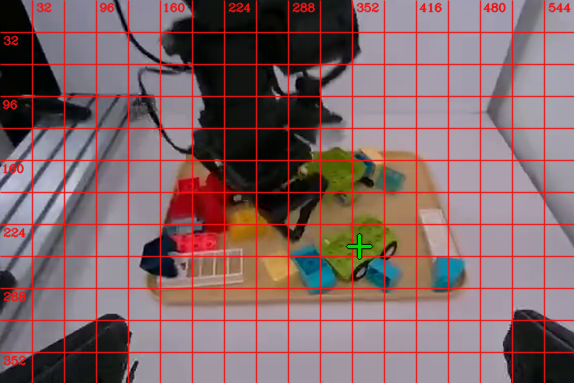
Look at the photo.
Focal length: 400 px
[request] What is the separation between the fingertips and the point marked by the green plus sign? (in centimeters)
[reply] Looks like 39.7 centimeters.
